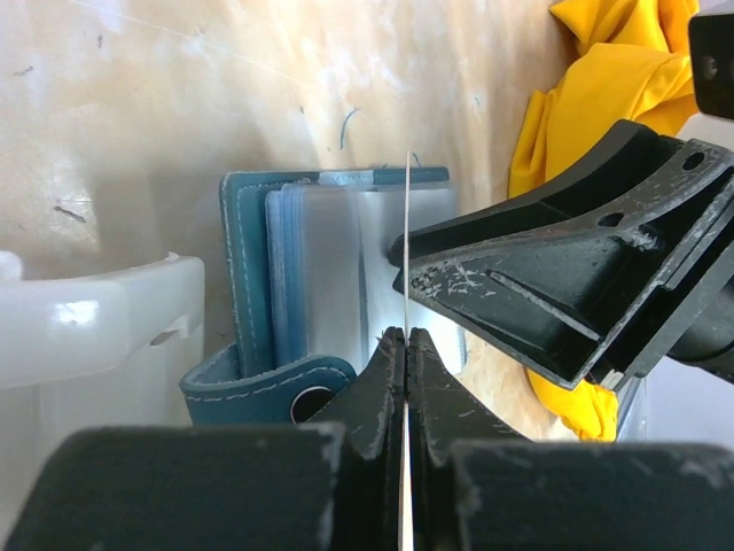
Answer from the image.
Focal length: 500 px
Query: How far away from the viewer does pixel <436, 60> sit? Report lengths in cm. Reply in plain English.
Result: Pixel <436, 60> has a depth from the camera of 23.8 centimetres.
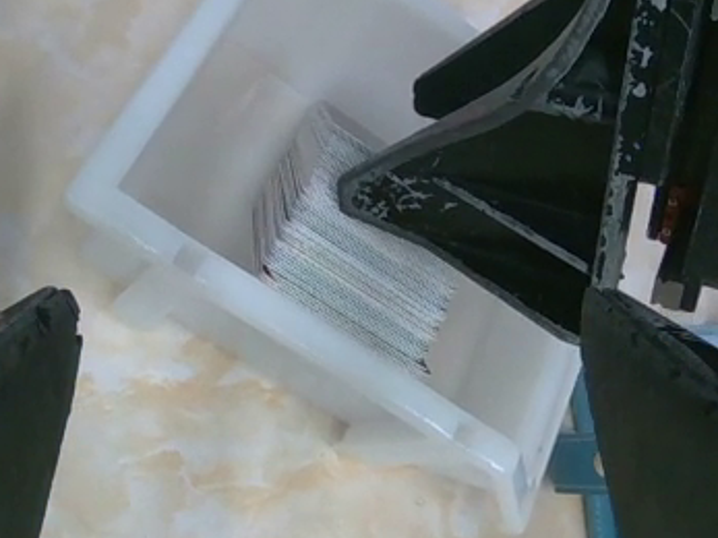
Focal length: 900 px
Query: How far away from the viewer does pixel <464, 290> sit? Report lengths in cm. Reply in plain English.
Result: Pixel <464, 290> has a depth from the camera of 34.9 centimetres.
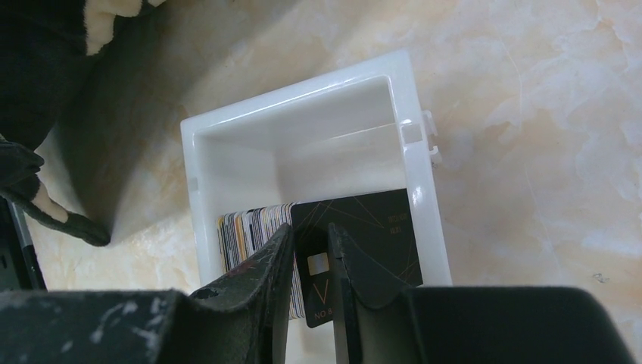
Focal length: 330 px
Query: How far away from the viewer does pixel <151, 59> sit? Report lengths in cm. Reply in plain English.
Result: Pixel <151, 59> has a depth from the camera of 29.1 centimetres.
